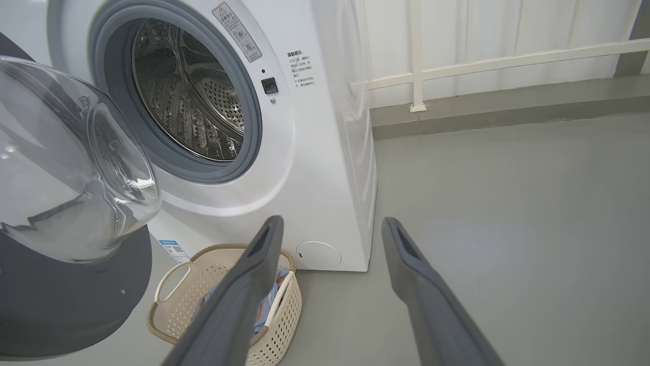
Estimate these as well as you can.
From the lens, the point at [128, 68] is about 0.456 metres away.
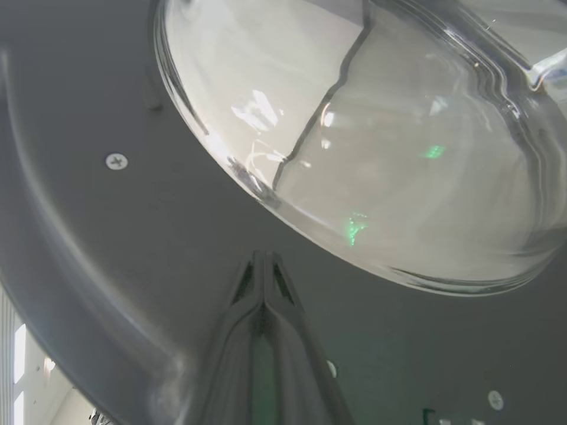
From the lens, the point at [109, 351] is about 0.083 metres away.
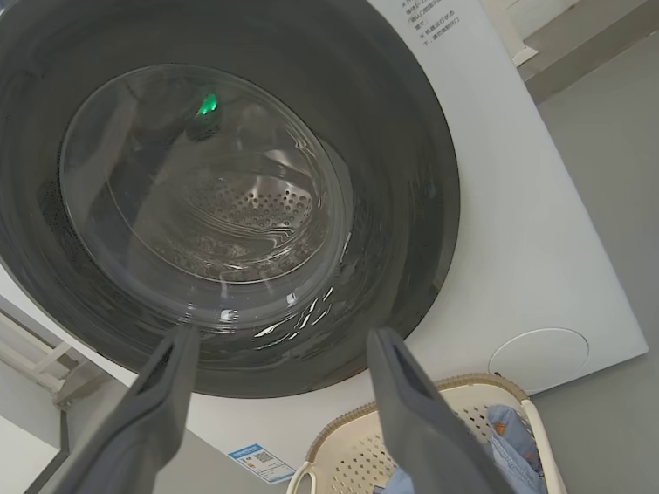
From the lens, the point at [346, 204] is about 0.406 metres away.
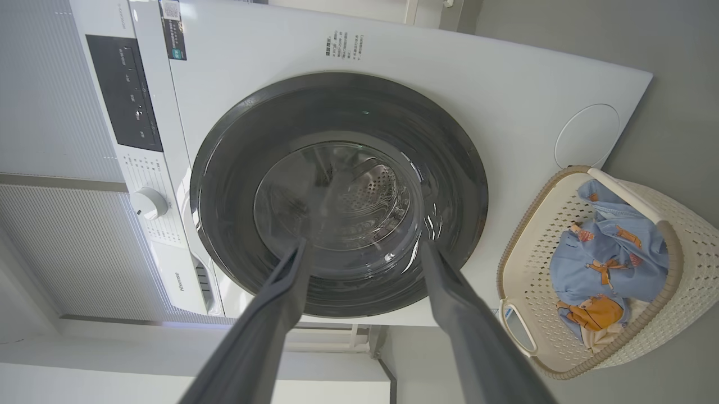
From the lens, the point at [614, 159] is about 0.435 metres away.
